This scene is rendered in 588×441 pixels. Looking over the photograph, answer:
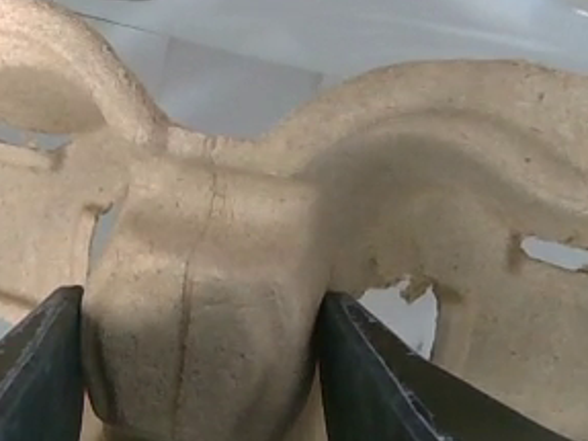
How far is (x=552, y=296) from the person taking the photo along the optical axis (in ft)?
0.494

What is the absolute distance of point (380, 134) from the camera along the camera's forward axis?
120mm

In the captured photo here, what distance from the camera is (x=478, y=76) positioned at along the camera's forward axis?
4.65 inches

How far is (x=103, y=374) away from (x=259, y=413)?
2.5 centimetres

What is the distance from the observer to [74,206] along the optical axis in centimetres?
14.9

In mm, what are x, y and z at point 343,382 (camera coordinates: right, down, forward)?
(7, 23, 117)

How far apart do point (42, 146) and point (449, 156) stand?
0.244 ft

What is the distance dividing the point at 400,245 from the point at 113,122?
2.28 inches

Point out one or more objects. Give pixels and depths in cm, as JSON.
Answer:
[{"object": "moulded brown pulp cup carrier", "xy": [529, 173], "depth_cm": 12.2}]

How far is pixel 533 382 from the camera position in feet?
0.504

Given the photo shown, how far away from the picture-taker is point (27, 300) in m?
0.159

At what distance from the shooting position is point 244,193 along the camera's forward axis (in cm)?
12.1

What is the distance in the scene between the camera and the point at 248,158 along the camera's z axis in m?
0.120

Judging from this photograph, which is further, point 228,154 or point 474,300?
point 474,300

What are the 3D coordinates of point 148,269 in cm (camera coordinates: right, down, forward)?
(-2.2, 0.7, 11.8)

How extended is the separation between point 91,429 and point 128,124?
53 mm

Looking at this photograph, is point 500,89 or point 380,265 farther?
point 380,265

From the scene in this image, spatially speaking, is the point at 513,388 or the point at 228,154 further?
the point at 513,388
